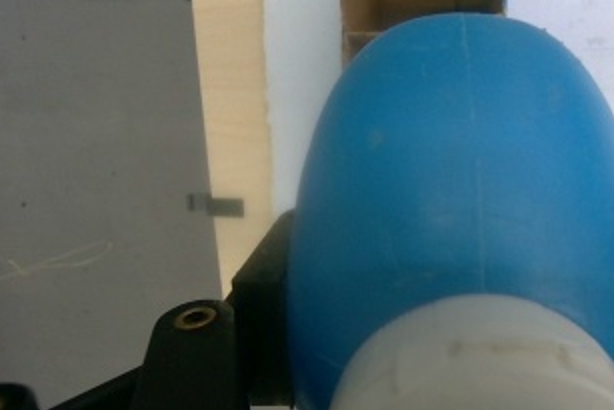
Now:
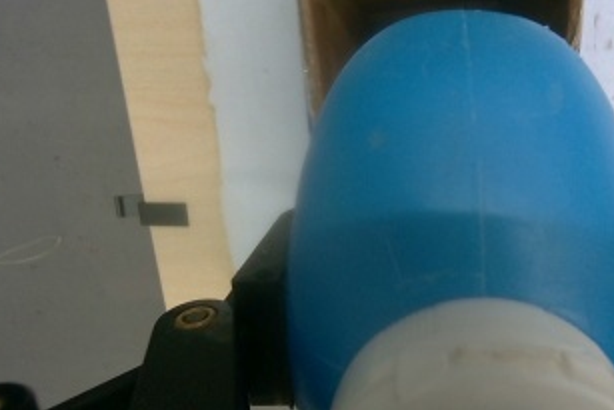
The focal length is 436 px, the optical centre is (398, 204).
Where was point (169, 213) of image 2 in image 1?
[230, 206]
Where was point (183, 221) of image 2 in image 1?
[240, 213]
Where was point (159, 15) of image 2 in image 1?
[233, 59]
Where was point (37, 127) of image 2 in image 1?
[99, 145]
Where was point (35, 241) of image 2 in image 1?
[88, 246]
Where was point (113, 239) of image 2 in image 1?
[156, 245]
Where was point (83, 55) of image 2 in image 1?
[143, 84]
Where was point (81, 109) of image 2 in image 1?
[137, 130]
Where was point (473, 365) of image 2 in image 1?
on the gripper
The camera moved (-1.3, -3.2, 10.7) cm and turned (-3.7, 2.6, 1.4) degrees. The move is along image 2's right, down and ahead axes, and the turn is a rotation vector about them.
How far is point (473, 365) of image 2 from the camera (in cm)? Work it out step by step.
Match in image 1: it moves with the camera, so can't triangulate
Depth ≈ 5.2 cm
